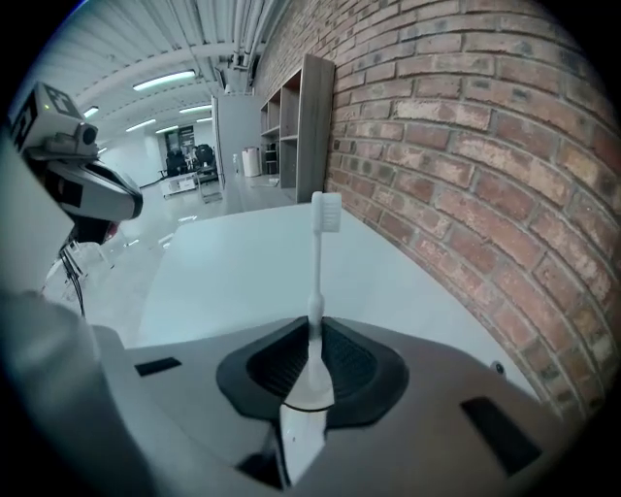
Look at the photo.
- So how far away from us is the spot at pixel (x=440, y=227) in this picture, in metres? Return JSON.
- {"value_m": 0.258}
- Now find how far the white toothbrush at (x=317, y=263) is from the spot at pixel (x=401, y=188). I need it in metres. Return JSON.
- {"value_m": 0.344}
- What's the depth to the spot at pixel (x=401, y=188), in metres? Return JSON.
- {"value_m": 0.323}
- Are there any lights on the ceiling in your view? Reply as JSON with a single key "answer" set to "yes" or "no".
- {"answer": "yes"}
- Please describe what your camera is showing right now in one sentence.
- A gripper holds an upright white toothbrush in front of a white table beside a brick wall, with a bright office-like room in the background.
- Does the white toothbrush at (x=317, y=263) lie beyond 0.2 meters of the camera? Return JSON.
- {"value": false}
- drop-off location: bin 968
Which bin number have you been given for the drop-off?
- The drop-off is bin 968.
